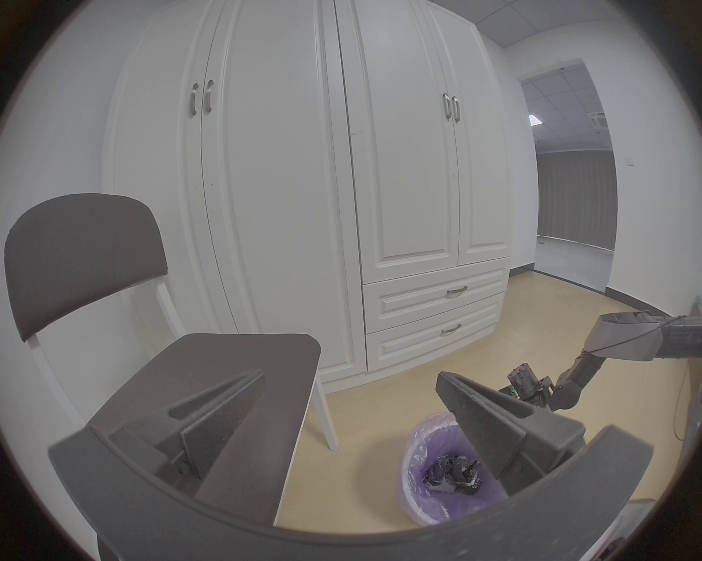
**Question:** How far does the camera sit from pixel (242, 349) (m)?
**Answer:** 0.315 metres

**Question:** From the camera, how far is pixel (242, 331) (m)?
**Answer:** 0.516 metres

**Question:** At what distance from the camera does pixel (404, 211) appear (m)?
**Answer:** 0.551 metres

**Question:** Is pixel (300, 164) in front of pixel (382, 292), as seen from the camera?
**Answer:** yes

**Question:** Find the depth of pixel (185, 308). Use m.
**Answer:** 0.448 metres

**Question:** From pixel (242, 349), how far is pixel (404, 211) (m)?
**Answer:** 0.558 metres

